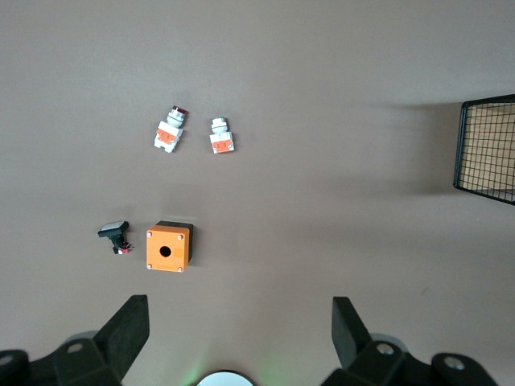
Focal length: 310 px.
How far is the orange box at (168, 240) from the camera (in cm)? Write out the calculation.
Physical span: about 9.3 cm
Edges: (167, 270), (170, 222)
Span in pixels = sqrt((170 - 167)^2 + (270 - 222)^2) = 48 px
Depth = focal length * physical span / span in pixels = 310 * 9.3 / 48 = 60.1 cm
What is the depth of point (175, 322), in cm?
67.8
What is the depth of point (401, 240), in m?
0.619
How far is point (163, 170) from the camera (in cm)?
61.0
